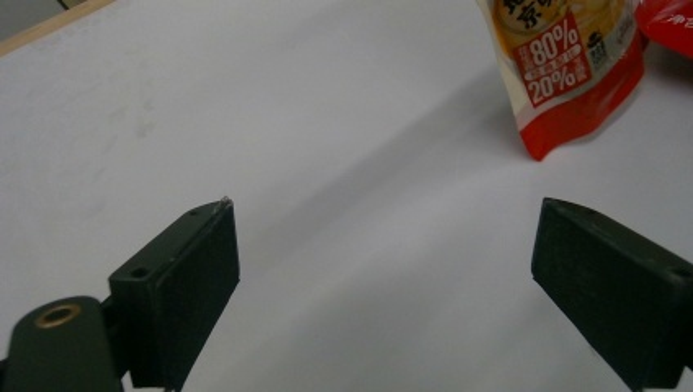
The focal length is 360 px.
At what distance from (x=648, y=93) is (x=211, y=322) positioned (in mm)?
208

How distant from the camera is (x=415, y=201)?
6.21 inches

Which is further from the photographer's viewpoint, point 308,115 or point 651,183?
point 308,115

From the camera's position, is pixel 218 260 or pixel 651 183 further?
pixel 651 183

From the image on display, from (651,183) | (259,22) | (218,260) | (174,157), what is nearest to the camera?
(218,260)

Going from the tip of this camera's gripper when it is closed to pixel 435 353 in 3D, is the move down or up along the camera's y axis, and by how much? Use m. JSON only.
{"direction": "down", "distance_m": 0.048}

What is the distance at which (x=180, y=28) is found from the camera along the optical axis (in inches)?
10.61

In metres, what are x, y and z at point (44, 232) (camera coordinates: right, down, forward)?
(-0.159, 0.019, 0.185)

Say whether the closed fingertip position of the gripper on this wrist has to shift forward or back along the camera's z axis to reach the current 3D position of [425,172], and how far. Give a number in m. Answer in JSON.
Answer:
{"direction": "forward", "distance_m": 0.051}

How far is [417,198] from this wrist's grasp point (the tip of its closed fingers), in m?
0.050

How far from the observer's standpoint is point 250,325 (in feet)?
0.462

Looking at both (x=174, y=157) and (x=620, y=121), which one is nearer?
(x=620, y=121)

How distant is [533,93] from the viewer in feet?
0.483

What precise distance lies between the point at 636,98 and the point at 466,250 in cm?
11.4

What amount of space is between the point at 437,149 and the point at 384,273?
0.067 metres

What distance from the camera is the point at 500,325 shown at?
0.411 ft

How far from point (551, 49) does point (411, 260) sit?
102 mm

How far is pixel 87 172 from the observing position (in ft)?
0.667

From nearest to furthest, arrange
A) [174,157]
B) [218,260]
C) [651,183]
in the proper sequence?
[218,260] → [651,183] → [174,157]

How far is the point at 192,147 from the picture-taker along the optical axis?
19.9 centimetres

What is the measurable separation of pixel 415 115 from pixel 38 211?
0.212 m

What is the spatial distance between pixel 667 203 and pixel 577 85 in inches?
2.28

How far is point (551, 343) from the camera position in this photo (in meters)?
0.120

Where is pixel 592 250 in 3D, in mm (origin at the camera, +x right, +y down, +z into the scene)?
(45, 10, 65)

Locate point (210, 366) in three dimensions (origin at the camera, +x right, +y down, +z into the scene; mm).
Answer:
(-52, 65, 135)

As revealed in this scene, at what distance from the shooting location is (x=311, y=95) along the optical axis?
205 millimetres

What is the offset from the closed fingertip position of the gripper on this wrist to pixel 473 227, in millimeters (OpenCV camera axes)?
(43, 6, 33)
